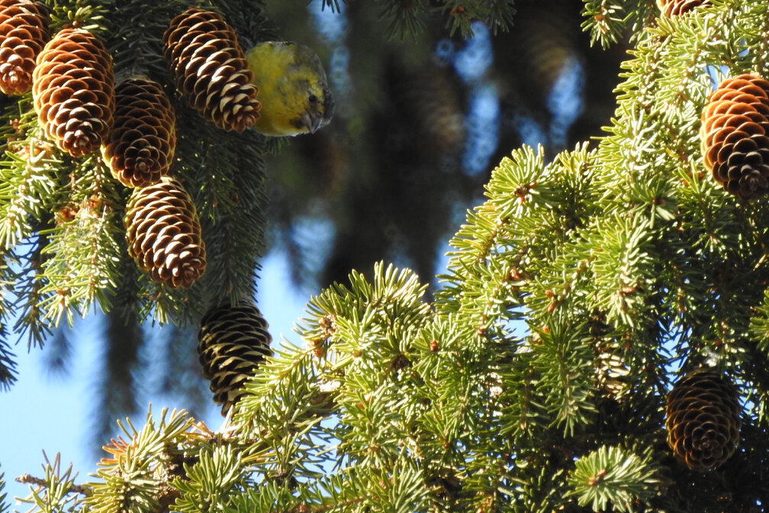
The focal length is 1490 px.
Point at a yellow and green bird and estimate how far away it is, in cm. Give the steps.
Pixel: (289, 88)
Edges: (271, 42), (306, 132)
Size in the image = √((306 − 271)² + (132 − 42)²) = 97 px
Real size ≈ 5.8 cm
Depth = focal length × real size ÷ size in the image = 1490 × 5.8 ÷ 97 = 89.1 cm
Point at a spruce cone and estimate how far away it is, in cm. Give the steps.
Pixel: (74, 91)
Edges: (72, 28), (78, 156)
Size in the image = √((78 − 72)² + (156 − 28)²) = 128 px
Real size ≈ 6.7 cm
Depth = focal length × real size ÷ size in the image = 1490 × 6.7 ÷ 128 = 78.0 cm
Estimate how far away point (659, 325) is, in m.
0.739
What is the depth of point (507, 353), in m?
0.717
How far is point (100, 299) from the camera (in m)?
0.793
